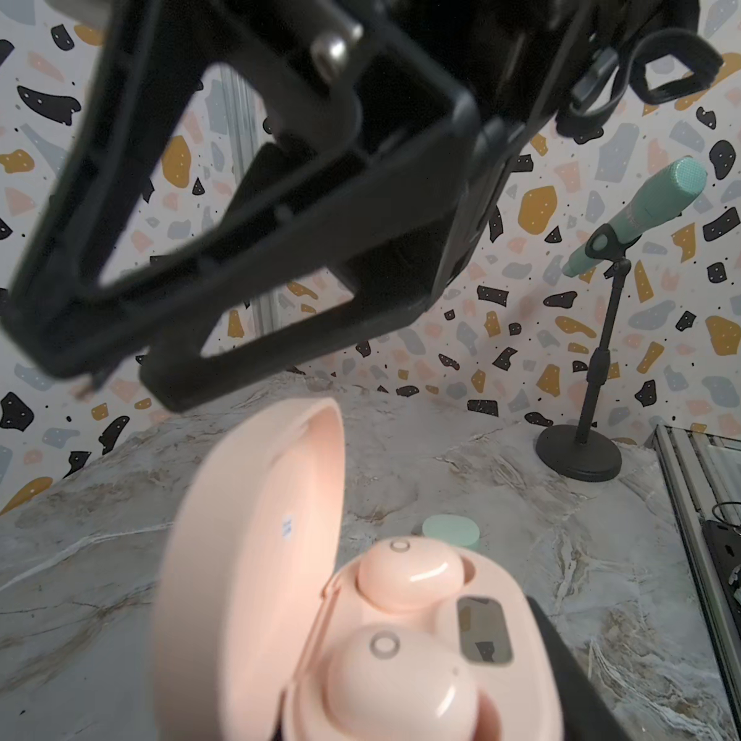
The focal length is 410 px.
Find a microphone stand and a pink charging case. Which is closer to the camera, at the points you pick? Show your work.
Microphone stand: pixel (576, 451), depth ≈ 57.7 cm
Pink charging case: pixel (399, 646), depth ≈ 6.3 cm
Compare the depths: 6.3 < 57.7
Closer: pink charging case
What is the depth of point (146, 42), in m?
0.064
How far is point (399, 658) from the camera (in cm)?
6.1
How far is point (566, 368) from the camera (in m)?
0.689
